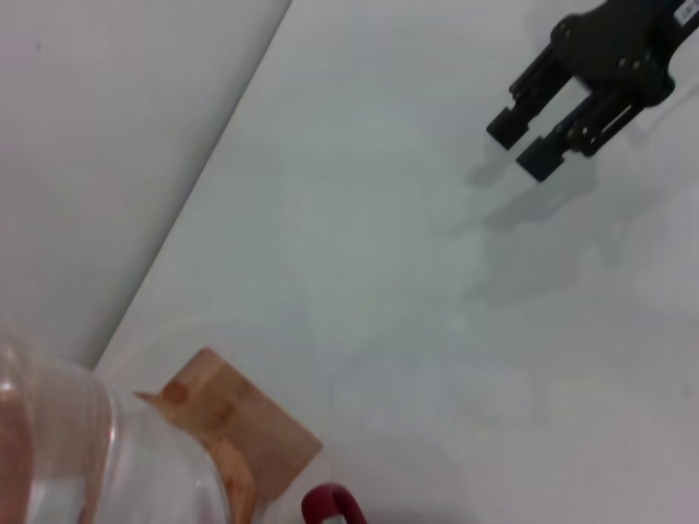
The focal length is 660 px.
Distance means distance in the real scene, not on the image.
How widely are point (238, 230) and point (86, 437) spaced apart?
0.935 ft

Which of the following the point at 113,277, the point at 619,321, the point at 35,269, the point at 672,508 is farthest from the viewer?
the point at 113,277

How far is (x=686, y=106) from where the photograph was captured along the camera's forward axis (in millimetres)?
421

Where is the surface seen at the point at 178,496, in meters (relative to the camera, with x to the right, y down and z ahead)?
(-0.059, 0.083, 0.241)

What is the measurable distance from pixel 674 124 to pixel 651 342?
0.481ft

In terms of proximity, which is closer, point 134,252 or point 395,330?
point 395,330

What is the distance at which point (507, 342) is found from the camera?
382mm

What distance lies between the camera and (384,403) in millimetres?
386

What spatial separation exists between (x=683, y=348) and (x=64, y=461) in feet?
0.993

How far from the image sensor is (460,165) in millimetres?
451

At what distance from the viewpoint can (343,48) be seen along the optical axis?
541 millimetres

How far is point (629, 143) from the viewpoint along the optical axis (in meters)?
0.420

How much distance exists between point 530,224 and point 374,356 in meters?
0.127

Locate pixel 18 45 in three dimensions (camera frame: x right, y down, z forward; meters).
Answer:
(-0.184, -0.125, 0.382)

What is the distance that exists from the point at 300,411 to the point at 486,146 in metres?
0.214

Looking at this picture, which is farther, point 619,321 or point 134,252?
point 134,252

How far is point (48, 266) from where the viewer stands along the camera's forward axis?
422 mm

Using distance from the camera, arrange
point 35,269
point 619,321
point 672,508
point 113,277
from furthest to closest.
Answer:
point 113,277 → point 35,269 → point 619,321 → point 672,508

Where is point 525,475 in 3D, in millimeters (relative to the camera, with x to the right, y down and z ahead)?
(94, 108, 345)

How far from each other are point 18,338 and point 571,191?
353 mm

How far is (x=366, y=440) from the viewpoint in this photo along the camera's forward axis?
37.9 cm

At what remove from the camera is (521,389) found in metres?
0.367

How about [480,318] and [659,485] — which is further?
[480,318]
